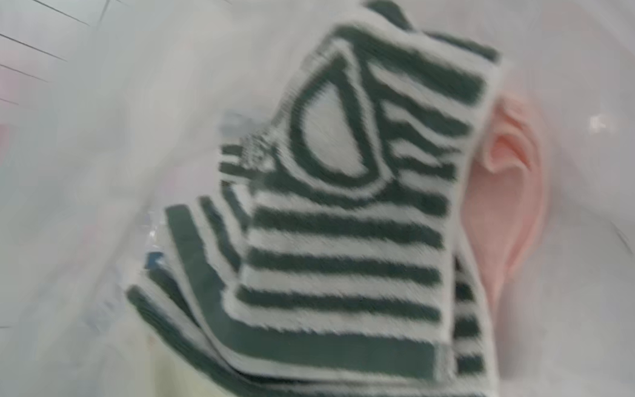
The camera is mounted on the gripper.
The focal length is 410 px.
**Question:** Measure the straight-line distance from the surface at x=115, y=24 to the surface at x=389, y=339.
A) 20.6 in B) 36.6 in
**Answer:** A

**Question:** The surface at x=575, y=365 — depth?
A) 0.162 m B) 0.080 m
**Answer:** A

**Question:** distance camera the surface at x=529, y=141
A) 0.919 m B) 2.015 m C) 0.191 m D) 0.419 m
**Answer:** C

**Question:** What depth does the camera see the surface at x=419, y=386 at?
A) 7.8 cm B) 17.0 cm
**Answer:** B

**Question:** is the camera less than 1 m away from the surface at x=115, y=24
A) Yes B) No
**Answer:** A

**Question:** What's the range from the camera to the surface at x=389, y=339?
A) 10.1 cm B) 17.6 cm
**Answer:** B

